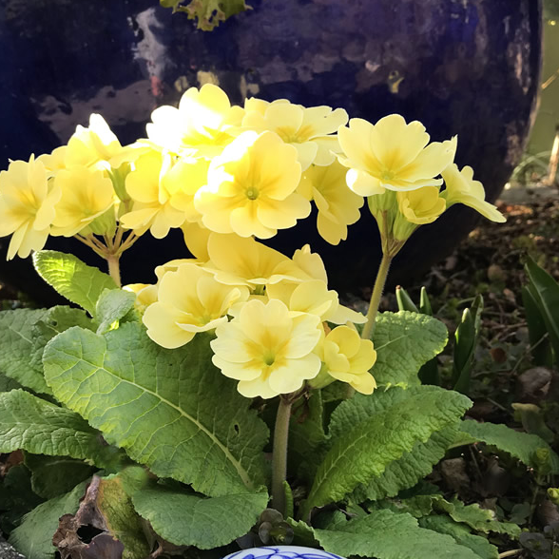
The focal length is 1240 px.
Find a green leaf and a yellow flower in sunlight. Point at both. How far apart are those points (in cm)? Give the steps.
Green leaf: pixel (162, 406), depth ≈ 36.6 cm
Yellow flower in sunlight: pixel (392, 155), depth ≈ 35.2 cm
Gap across the image ≈ 9.8 cm
Depth gap = 36.6 − 35.2 = 1.4 cm
Total distance = √(gap across the image² + depth gap²) = √(9.8² + 1.4²) = 9.9 cm
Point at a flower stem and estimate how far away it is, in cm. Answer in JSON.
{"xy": [280, 452], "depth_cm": 36.0}
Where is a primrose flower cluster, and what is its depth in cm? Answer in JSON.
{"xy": [233, 213], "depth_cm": 34.5}
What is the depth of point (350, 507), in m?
0.374
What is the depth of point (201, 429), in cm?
37.0
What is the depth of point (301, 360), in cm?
32.7
